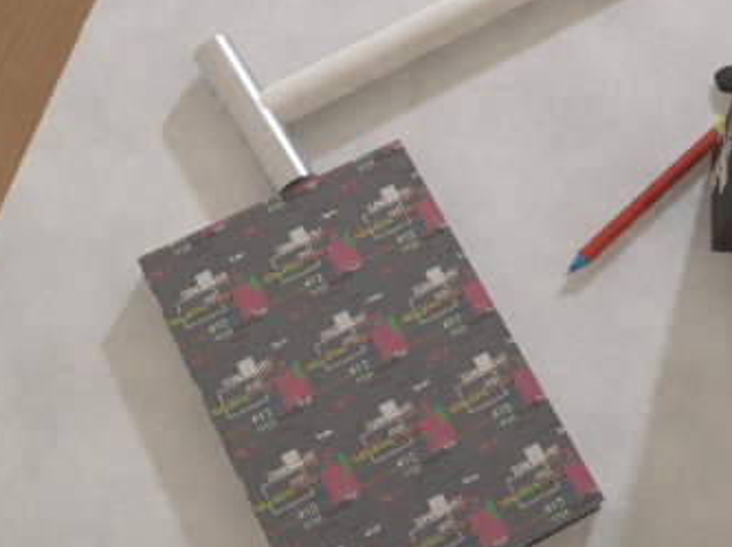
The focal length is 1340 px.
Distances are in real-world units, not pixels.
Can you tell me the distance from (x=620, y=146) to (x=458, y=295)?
148 mm

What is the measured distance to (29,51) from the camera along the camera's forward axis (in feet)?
6.266

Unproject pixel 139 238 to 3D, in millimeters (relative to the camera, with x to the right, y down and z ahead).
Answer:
(-132, -21, 805)

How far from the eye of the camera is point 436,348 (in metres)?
0.747

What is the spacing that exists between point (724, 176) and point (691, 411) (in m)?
0.135

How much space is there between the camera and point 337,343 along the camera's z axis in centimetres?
75.2

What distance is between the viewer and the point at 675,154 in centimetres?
80.6

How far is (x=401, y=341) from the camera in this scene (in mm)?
750

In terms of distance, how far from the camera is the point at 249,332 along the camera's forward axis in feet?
2.483

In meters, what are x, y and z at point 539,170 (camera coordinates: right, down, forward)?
(0.106, -0.063, 0.807)

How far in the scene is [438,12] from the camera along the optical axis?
2.700ft

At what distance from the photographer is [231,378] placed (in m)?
0.747
